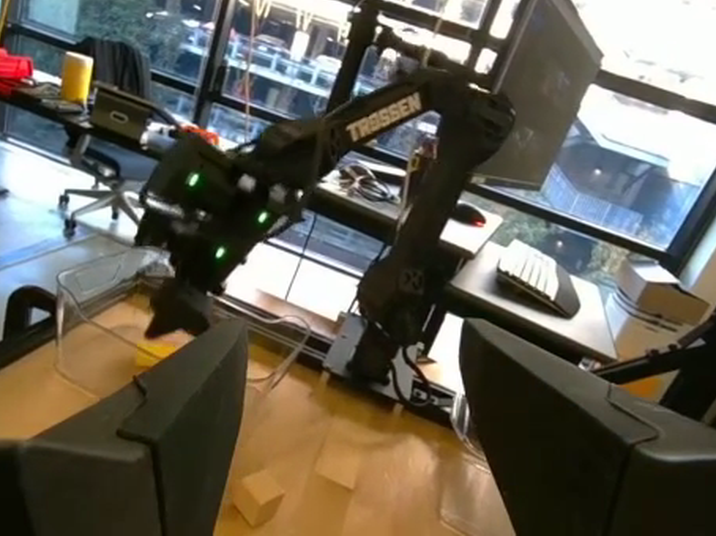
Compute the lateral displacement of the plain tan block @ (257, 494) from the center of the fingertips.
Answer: left: 55 mm
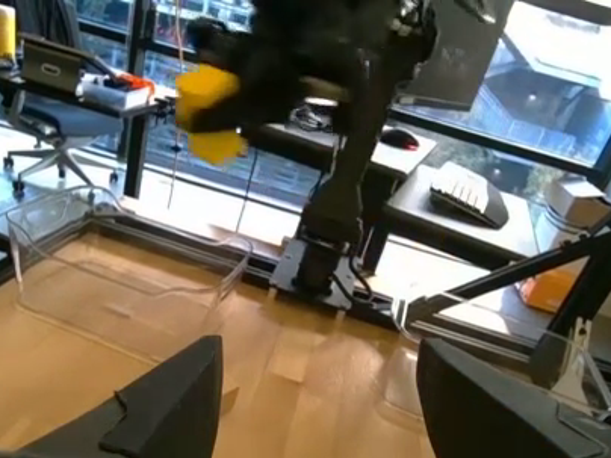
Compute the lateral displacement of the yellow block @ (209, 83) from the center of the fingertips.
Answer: left: 61 mm
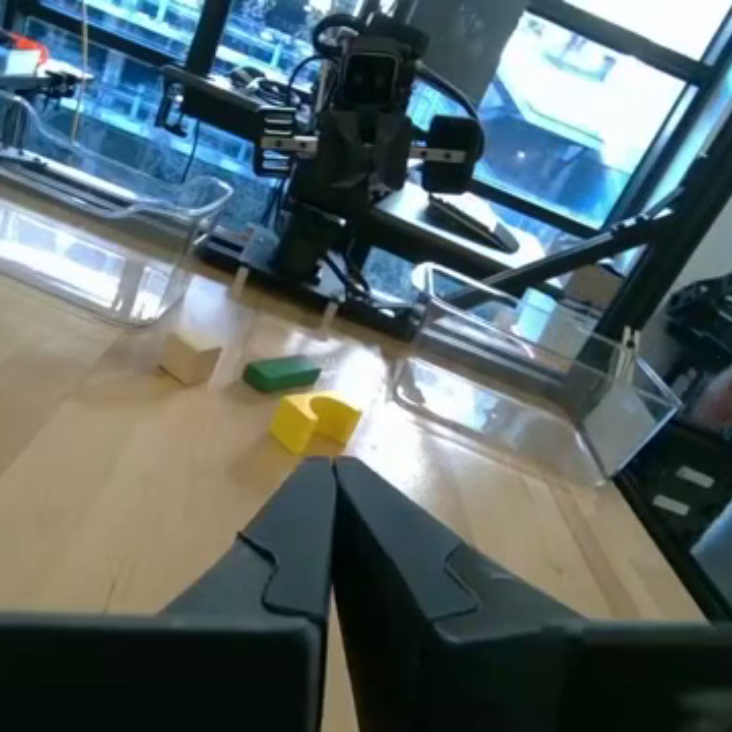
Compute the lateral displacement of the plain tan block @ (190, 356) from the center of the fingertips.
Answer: left: 71 mm
